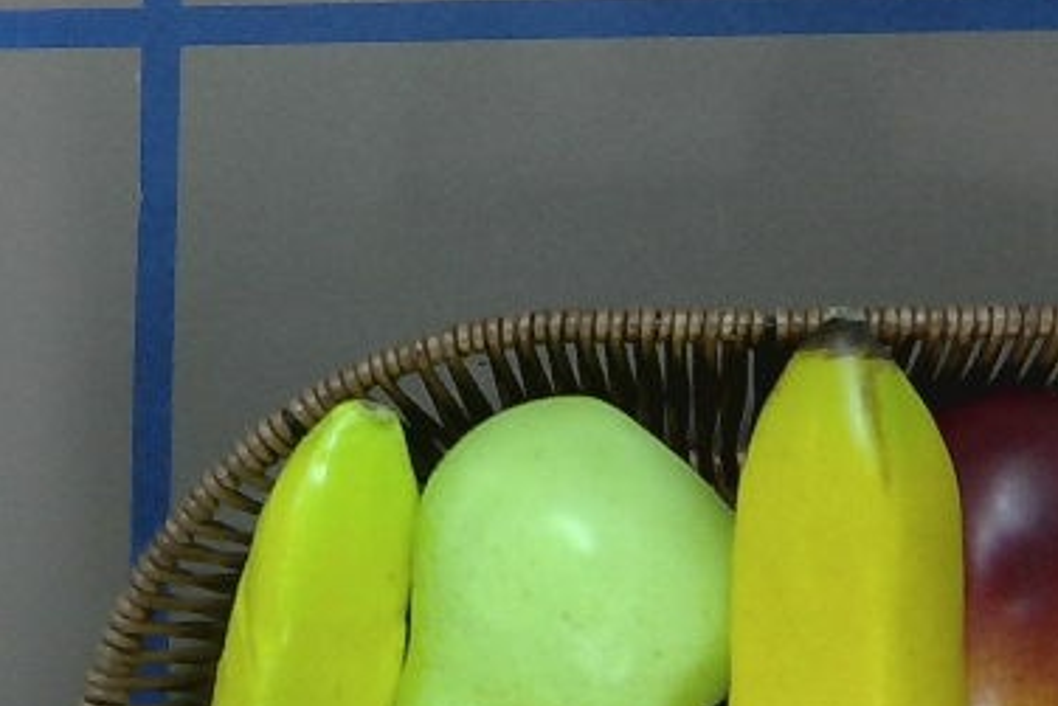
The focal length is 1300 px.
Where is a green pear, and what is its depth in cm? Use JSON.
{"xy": [569, 572], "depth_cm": 23.2}
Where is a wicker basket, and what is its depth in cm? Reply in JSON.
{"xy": [687, 372], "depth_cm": 28.2}
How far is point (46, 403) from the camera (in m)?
0.33
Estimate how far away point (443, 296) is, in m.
0.32
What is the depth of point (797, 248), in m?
0.31
